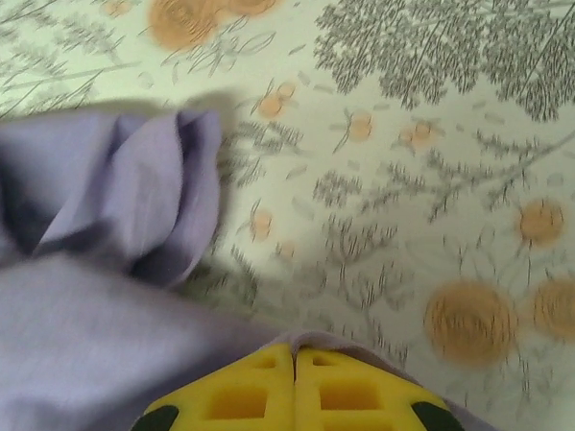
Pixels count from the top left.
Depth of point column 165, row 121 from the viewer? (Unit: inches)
Looking through the camera, point column 165, row 121 is about 7 inches away.
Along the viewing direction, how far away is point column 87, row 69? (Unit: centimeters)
The camera sees point column 87, row 69 at a depth of 22 centimeters.
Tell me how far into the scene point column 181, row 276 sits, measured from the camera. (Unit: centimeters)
The estimated depth of point column 181, row 276 from the camera is 18 centimeters.
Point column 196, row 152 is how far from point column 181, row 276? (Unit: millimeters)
Going straight from point column 181, row 276 to point column 196, row 152 covers 62 millimeters.
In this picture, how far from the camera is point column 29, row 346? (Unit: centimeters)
Looking through the camera, point column 29, row 346 is about 15 centimeters away.
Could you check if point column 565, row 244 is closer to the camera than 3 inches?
No.
